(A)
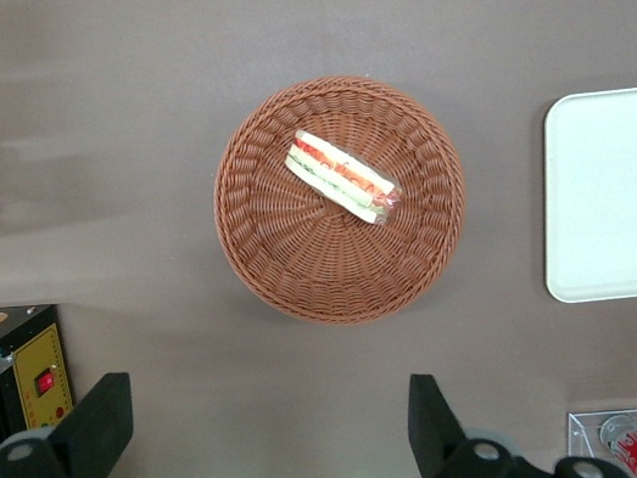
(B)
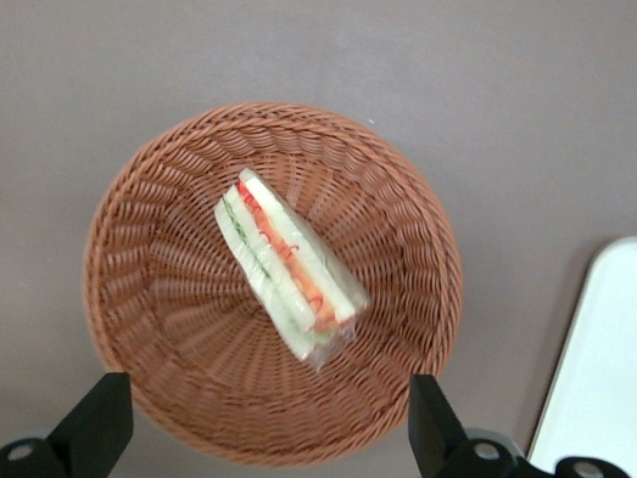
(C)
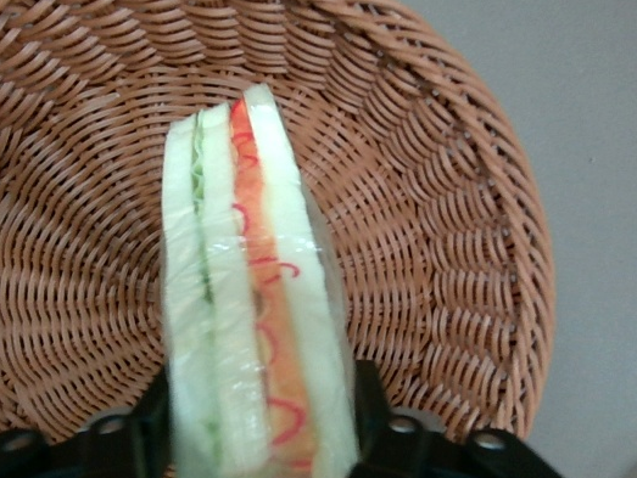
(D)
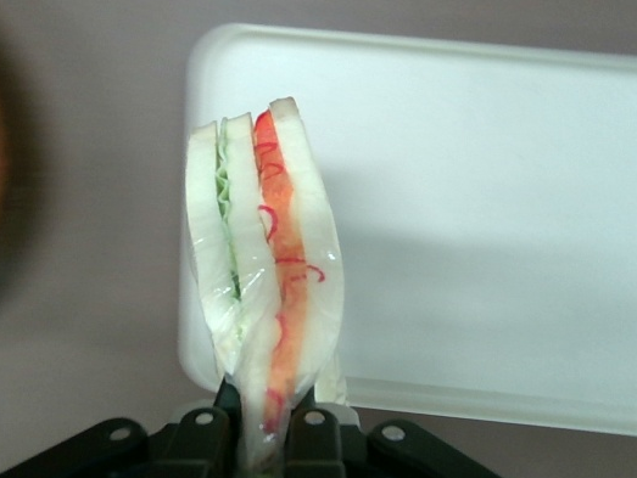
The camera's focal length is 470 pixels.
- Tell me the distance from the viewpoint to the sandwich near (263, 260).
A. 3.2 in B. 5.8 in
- B.
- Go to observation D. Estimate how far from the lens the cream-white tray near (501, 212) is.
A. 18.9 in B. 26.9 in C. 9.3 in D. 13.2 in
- D.
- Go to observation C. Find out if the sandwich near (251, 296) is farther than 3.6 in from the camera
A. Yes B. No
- A.
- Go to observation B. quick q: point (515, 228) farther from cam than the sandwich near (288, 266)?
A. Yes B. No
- A.
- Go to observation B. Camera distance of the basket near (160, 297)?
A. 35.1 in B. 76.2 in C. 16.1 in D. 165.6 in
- C.
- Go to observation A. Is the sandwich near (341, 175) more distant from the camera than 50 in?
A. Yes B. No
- B.
